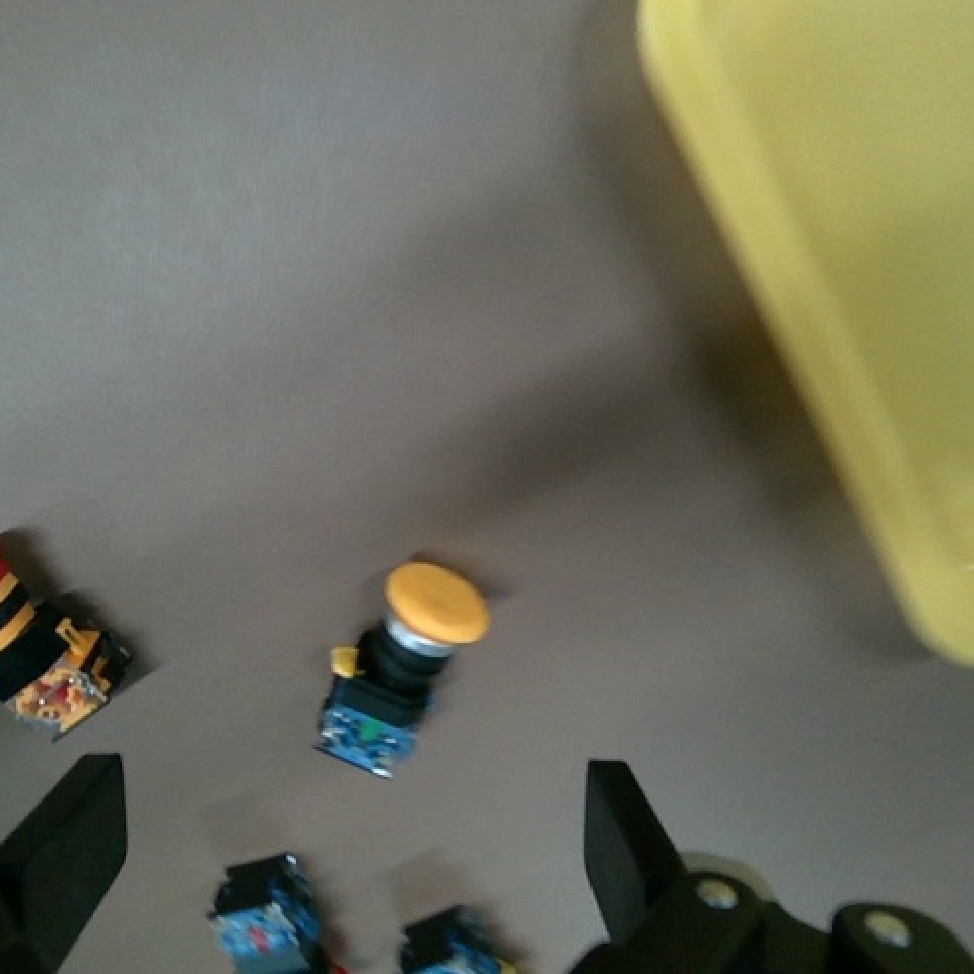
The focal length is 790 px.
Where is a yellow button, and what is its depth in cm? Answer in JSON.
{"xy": [439, 603], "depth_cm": 27.3}
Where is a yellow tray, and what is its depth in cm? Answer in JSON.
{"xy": [871, 141], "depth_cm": 23.2}
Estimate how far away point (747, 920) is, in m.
0.10
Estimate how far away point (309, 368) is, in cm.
27.1
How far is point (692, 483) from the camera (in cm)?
27.7
